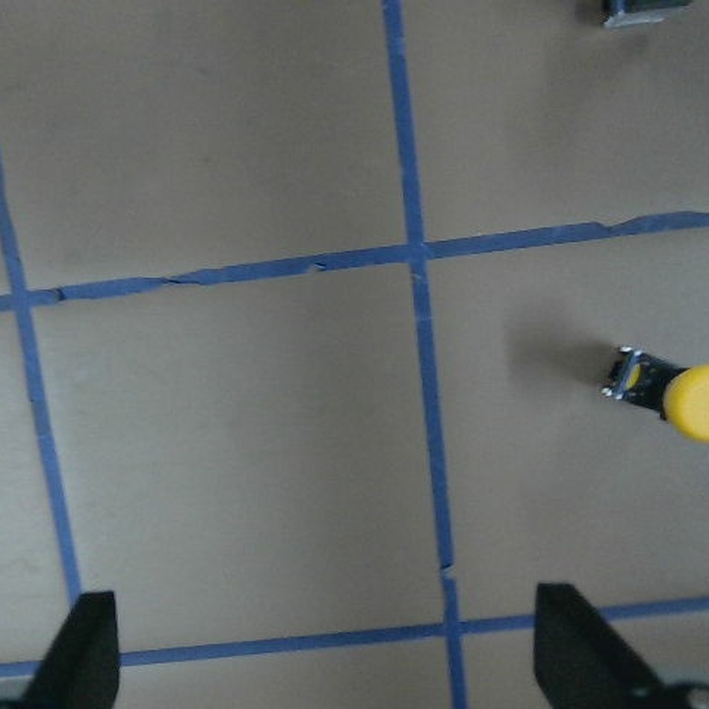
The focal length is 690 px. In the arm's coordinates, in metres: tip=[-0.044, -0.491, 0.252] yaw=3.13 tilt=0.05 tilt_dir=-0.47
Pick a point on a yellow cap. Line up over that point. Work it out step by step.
Yellow cap: at (702, 398)
Going straight down, the gripper lands at: (309, 410)
Gap right in the image ~ 0.188 m
Gap up in the image ~ 0.015 m
Image right, in the arm's axes = (cos(yaw), sin(yaw)) = (cos(3.13), sin(3.13)) = (-1.000, 0.012)
Image up, in the arm's axes = (-sin(yaw), cos(yaw)) = (-0.012, -1.000)
Move = gap right * image right + gap up * image up = 0.188 * (-1.000, 0.012) + 0.015 * (-0.012, -1.000) = (-0.188, -0.013) m
New position = tip + move = (-0.044, -0.491) + (-0.188, -0.013) = (-0.232, -0.504) m
Length of the move = sqrt((-0.188)**2 + (-0.013)**2) = 0.188 m
Lined up before moving (within 0.02 m)? 0.188 >= 0.02, so no
